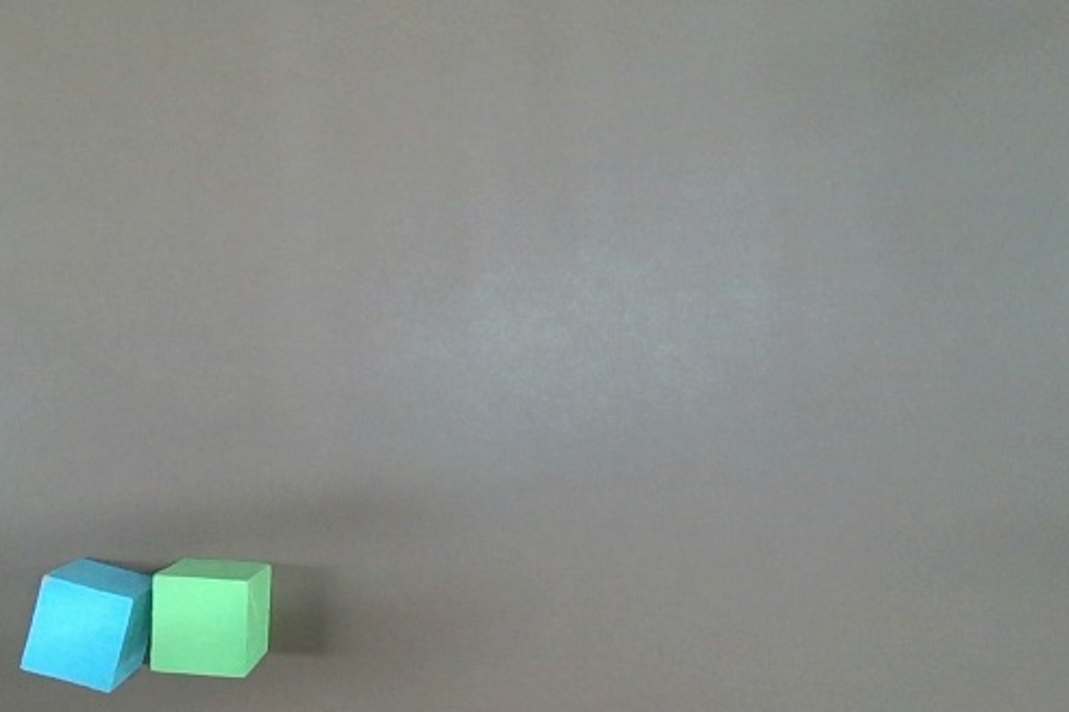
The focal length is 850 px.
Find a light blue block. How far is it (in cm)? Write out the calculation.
Location: (88, 628)
Endpoints: (76, 685), (106, 565)
Size in pixels = √((106 - 76)² + (685 - 565)²) = 124 px
Physical size ≈ 7.7 cm
Depth = focal length · physical size / size in pixels = 850 · 7.7 / 124 = 52.8 cm
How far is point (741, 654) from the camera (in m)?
0.57
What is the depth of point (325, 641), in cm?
57.5
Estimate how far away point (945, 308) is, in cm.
55.9
